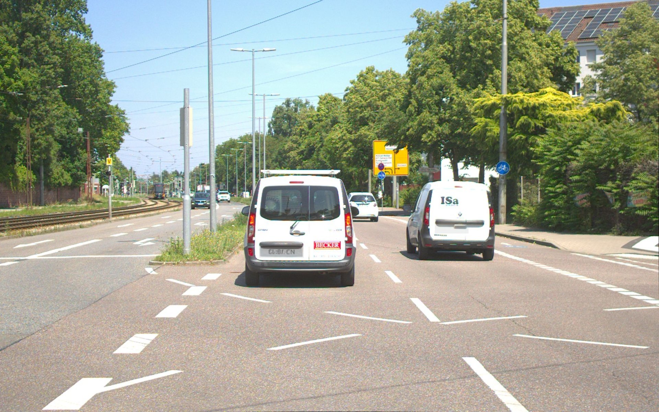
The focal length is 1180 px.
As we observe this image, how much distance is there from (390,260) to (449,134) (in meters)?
51.7

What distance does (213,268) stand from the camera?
22471mm

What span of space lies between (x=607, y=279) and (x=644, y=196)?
729 inches

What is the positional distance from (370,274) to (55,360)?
1115 cm

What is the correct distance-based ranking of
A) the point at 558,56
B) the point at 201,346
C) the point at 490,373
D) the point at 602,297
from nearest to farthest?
the point at 490,373, the point at 201,346, the point at 602,297, the point at 558,56

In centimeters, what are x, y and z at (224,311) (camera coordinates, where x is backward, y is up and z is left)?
(-1464, -136, 128)

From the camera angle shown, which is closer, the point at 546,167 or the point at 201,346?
the point at 201,346

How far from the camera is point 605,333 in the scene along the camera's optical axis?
12.8m

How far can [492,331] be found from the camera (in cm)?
1277

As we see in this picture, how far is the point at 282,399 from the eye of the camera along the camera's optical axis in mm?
8613

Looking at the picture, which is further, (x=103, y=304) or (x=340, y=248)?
(x=340, y=248)

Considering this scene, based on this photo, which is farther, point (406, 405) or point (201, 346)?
point (201, 346)

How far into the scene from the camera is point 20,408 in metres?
8.21

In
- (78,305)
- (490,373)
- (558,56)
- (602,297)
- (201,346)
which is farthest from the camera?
(558,56)

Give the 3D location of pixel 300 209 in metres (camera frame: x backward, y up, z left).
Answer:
(-19.69, -0.13, 0.46)

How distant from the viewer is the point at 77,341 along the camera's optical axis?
38.7ft

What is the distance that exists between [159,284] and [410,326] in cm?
658

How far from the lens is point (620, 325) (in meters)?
13.6

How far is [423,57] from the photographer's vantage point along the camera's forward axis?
260 ft

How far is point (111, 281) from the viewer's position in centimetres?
1950

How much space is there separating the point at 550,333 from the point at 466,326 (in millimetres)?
1051

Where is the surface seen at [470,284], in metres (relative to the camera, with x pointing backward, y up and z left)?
(-19.34, -1.35, -2.35)

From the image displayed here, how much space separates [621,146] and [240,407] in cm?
3338
